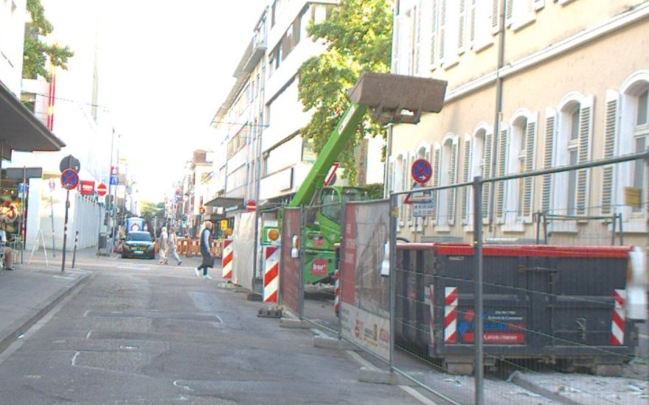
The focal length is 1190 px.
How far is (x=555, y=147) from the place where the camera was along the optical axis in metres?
22.0

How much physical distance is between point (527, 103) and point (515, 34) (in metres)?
1.73

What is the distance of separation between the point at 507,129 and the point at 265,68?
5523 cm

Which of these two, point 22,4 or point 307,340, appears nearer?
point 307,340

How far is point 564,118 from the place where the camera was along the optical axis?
72.0ft

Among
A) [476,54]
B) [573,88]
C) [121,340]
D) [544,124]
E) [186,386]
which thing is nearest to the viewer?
[186,386]

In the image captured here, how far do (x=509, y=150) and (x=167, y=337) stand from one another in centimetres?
1066

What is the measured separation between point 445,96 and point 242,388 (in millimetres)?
18869

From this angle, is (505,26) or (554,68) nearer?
(554,68)

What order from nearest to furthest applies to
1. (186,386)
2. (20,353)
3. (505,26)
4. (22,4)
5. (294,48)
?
(186,386)
(20,353)
(505,26)
(22,4)
(294,48)

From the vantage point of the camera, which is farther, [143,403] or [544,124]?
[544,124]

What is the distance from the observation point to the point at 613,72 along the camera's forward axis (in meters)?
19.7

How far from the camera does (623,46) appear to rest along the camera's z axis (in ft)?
63.6

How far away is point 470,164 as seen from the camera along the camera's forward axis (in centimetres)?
2764

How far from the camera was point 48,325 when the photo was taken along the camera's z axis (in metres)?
18.1

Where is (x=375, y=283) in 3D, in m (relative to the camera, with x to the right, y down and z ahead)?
(0.60, 0.95, 14.56)

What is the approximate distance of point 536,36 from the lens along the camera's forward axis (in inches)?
929

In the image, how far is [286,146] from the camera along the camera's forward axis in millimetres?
66806

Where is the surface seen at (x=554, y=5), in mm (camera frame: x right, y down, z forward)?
(4195, -3458, 22659)

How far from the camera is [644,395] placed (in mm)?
13367

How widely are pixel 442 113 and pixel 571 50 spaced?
9258 millimetres

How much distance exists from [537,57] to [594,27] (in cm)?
284

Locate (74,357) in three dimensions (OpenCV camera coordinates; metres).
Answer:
(-2.93, 1.74, 13.74)
